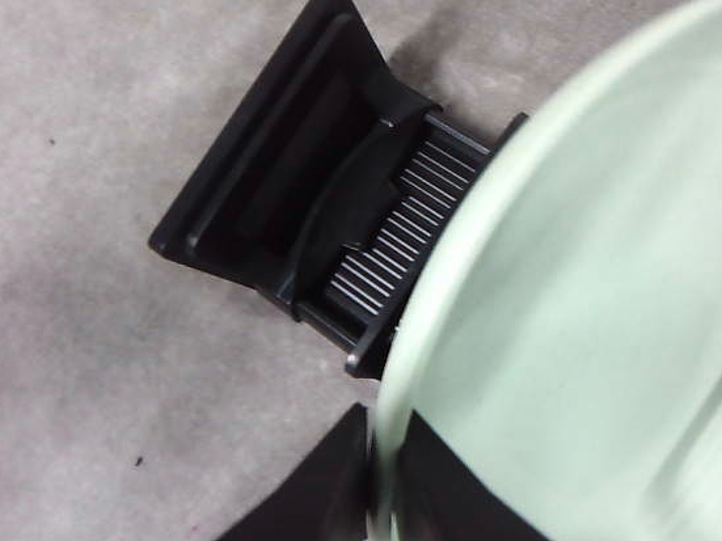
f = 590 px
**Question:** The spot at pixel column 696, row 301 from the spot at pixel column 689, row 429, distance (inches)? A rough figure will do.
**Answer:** About 2 in apart.

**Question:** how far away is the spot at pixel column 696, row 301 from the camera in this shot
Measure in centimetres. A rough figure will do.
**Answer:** Roughly 18 cm.

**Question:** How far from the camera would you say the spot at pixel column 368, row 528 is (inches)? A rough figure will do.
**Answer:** I'd estimate 4 in.

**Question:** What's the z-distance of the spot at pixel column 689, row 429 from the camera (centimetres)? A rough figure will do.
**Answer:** The spot at pixel column 689, row 429 sits about 20 cm away.

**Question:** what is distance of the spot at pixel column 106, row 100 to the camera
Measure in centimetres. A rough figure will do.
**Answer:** Looks like 33 cm.

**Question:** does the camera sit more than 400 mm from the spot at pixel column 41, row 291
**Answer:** No

